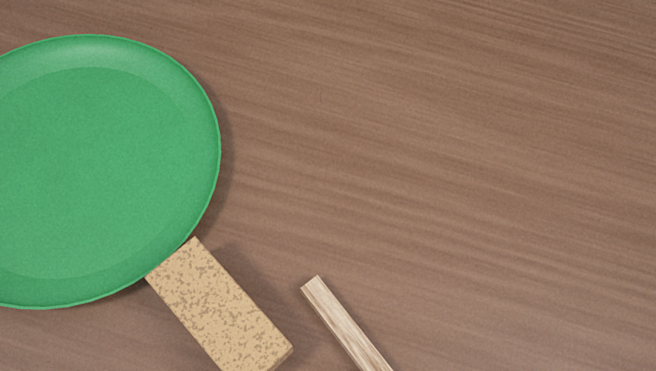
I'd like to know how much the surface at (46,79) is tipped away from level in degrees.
0
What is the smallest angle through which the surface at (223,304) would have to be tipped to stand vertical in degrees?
90
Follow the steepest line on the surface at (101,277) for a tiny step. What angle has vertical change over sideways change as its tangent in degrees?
20
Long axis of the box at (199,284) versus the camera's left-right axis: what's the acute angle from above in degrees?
46
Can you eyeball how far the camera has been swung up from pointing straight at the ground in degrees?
23
